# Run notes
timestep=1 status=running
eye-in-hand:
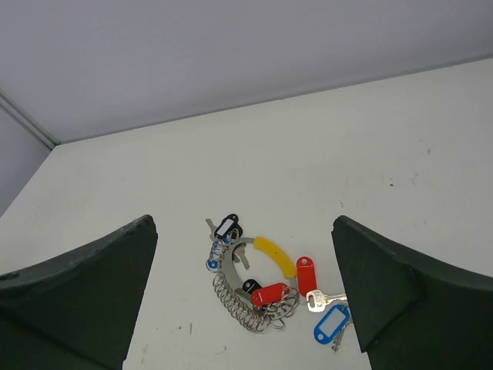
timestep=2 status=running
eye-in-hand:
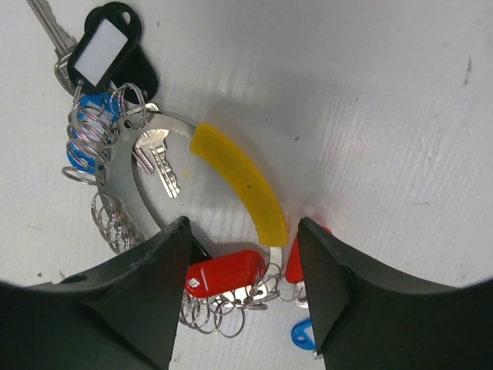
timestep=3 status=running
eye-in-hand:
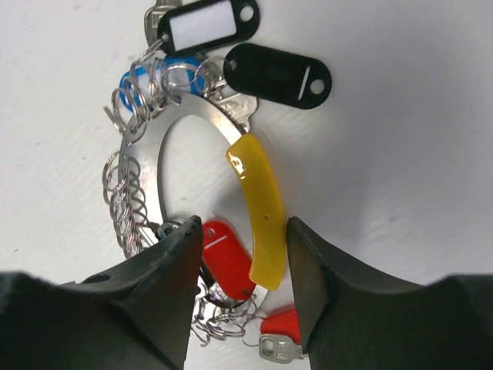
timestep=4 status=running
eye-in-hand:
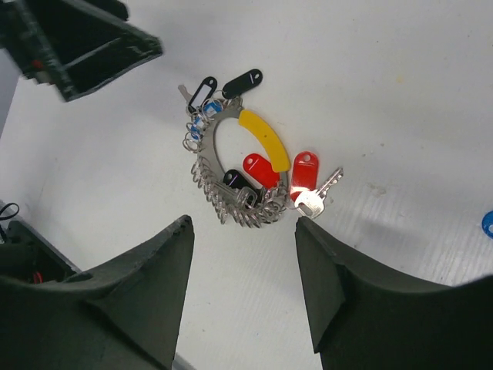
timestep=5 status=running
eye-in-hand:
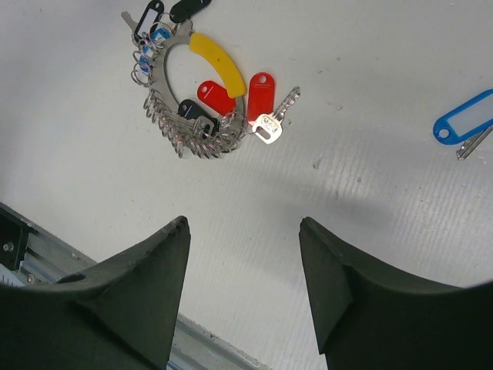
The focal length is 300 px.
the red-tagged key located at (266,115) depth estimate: 26 centimetres
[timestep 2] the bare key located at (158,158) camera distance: 17 centimetres
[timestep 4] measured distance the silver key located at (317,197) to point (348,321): 20 centimetres
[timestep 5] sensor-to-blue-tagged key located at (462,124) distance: 20 centimetres
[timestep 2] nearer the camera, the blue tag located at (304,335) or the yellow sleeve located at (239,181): the yellow sleeve
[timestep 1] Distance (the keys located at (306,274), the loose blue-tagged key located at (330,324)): 6 centimetres
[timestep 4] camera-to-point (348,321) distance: 7 centimetres
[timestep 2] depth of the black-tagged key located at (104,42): 15 centimetres
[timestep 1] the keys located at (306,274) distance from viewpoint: 37 centimetres
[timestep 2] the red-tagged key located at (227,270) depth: 18 centimetres
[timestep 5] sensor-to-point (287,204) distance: 26 centimetres
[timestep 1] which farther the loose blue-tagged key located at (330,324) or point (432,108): point (432,108)
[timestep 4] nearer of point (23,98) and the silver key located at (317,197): the silver key located at (317,197)
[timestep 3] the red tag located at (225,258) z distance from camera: 16 centimetres
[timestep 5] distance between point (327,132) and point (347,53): 6 centimetres
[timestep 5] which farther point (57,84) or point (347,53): point (57,84)
